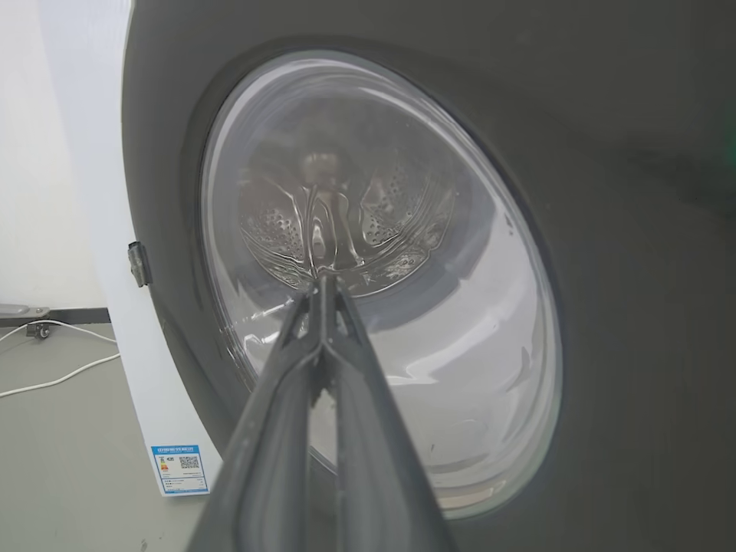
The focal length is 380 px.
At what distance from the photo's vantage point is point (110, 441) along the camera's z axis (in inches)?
27.27

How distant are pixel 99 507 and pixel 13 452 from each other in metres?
0.254

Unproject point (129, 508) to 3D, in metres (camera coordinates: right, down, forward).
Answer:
(-0.389, 0.384, 0.580)

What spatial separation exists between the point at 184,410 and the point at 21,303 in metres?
0.875

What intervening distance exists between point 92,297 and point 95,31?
925 millimetres

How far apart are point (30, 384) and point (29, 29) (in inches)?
31.67

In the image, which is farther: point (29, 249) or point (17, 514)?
point (29, 249)

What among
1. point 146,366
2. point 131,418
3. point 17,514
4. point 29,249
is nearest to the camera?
point 146,366

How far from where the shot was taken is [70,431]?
0.706 m

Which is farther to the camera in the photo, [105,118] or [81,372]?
[81,372]

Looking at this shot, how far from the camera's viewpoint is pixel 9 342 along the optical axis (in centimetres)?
94.1

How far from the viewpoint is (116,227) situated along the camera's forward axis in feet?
1.246

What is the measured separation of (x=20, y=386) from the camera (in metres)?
0.804

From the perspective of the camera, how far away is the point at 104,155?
34.9 cm

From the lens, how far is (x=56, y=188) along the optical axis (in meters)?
0.852

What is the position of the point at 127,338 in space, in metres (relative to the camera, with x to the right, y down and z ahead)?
(-0.299, 0.078, 0.441)

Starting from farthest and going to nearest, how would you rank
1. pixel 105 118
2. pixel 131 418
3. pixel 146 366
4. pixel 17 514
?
pixel 131 418
pixel 17 514
pixel 146 366
pixel 105 118

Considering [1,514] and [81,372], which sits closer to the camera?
[1,514]

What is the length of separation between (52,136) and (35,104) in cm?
7.5

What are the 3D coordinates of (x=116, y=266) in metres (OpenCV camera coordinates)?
(-0.285, -0.010, 0.398)

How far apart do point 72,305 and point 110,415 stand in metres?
0.448

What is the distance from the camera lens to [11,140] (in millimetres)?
784

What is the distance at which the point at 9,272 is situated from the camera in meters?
0.923
